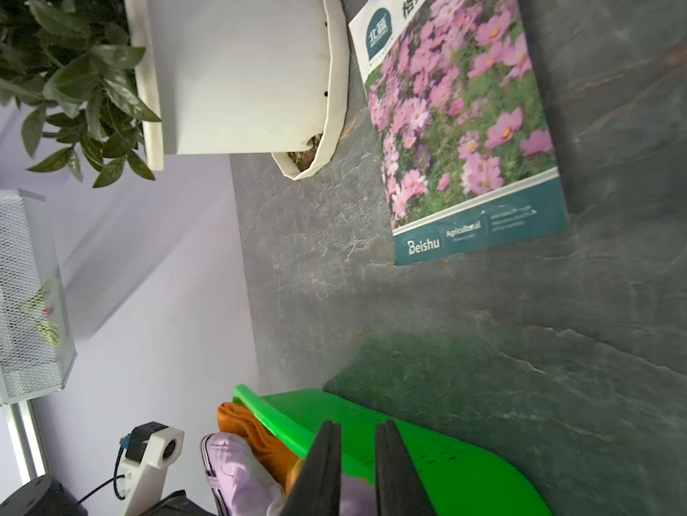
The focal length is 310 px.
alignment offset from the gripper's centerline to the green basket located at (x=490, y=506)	right 6 cm, then down 7 cm
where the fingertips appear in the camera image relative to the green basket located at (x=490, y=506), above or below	above
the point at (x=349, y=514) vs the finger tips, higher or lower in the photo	lower
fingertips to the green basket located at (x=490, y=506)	10 cm
